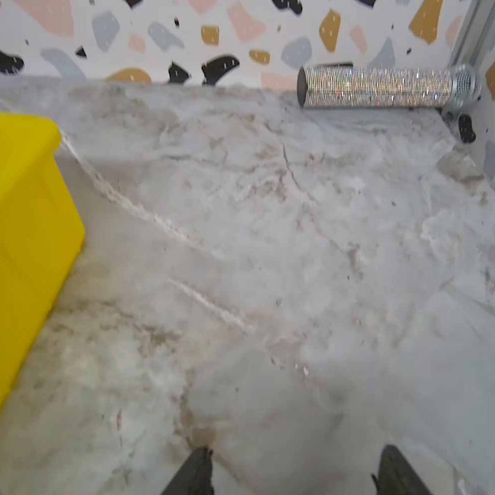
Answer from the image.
- Alignment to the glittery silver cylinder at (327, 85), two components please: lateral and vertical. Answer in inches.
- 1.6 inches right and 3.6 inches up, roughly.
- Along the direction of approach, how far does the glittery silver cylinder at (327, 85) lie ahead of the tips, in inches?
- 14.1 inches ahead.
